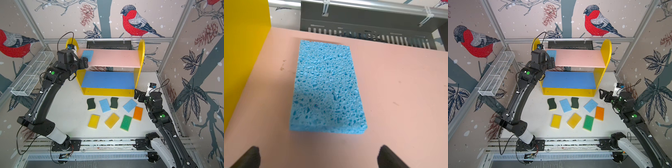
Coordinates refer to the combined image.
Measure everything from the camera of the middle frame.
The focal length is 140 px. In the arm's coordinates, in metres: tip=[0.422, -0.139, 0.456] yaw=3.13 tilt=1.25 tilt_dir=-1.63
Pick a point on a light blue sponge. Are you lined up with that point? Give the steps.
Light blue sponge: pixel (327, 89)
Where the gripper would land if it went straight down: (312, 165)
Gap right in the image ≈ 0.013 m
Gap up in the image ≈ 0.065 m
Image right, in the arm's axes = (cos(yaw), sin(yaw)) = (cos(3.13), sin(3.13)) = (-1.000, 0.012)
Image up, in the arm's axes = (-sin(yaw), cos(yaw)) = (-0.012, -1.000)
Move = gap right × image right + gap up × image up = 0.013 × (-1.000, 0.012) + 0.065 × (-0.012, -1.000) = (-0.014, -0.065) m
Target = tip + move = (0.422, -0.139) + (-0.014, -0.065) = (0.408, -0.204) m
Distance to move = √((-0.014)² + (-0.065)²) = 0.066 m
Lined up (within 0.02 m)? 0.066 ≥ 0.02, so no
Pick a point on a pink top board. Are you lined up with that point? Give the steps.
Pink top board: pixel (420, 91)
Where the gripper would land if it went straight down: (312, 165)
Gap right in the image ≈ 0.151 m
Gap up in the image ≈ 0.090 m
Image right, in the arm's axes = (cos(yaw), sin(yaw)) = (cos(3.13), sin(3.13)) = (-1.000, 0.012)
Image up, in the arm's axes = (-sin(yaw), cos(yaw)) = (-0.012, -1.000)
Move = gap right × image right + gap up × image up = 0.151 × (-1.000, 0.012) + 0.090 × (-0.012, -1.000) = (-0.152, -0.088) m
Target = tip + move = (0.422, -0.139) + (-0.152, -0.088) = (0.270, -0.227) m
Distance to move = √((-0.152)² + (-0.088)²) = 0.176 m
Lined up (within 0.02 m)? 0.176 ≥ 0.02, so no
